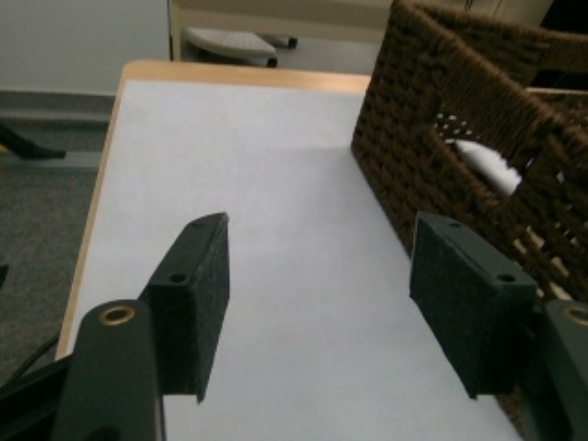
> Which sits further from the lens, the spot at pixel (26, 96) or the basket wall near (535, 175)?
The spot at pixel (26, 96)
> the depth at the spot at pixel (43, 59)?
1241 mm
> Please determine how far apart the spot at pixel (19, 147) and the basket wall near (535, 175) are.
1314 mm
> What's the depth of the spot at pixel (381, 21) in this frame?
1437 mm
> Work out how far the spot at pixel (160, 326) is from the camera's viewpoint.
72 mm
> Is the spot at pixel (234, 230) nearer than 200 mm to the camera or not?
Nope
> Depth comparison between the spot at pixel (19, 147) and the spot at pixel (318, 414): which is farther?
The spot at pixel (19, 147)
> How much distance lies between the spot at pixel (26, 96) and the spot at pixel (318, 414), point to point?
1505 mm
